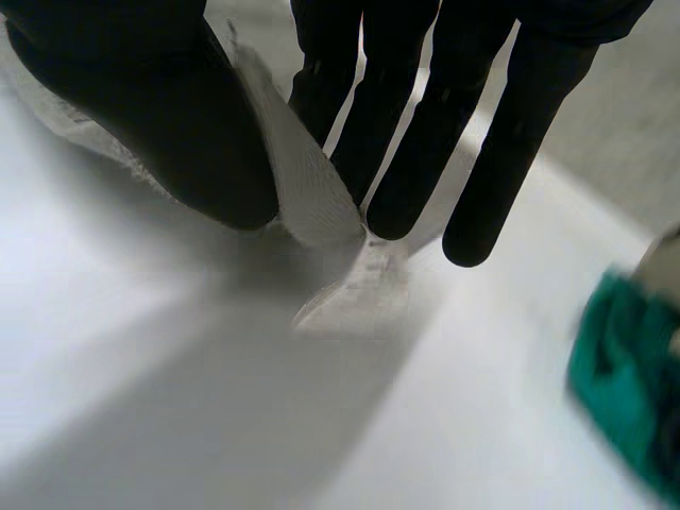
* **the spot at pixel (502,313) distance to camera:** 24cm
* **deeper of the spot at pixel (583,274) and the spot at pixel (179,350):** the spot at pixel (583,274)
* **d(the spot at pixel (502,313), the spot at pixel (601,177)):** 43cm
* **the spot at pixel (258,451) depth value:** 14cm
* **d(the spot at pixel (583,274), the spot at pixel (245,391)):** 28cm
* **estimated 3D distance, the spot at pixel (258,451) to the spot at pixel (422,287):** 12cm
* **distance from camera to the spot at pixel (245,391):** 15cm
